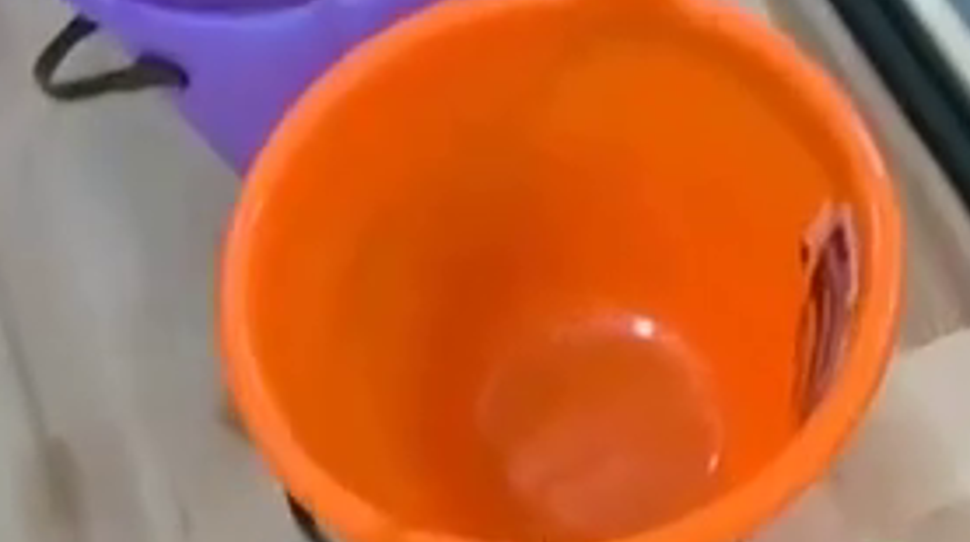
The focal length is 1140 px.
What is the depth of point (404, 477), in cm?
33.5
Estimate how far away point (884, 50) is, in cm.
43.8
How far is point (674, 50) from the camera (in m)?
0.310
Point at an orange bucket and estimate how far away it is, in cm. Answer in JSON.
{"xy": [562, 253], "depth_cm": 37.7}
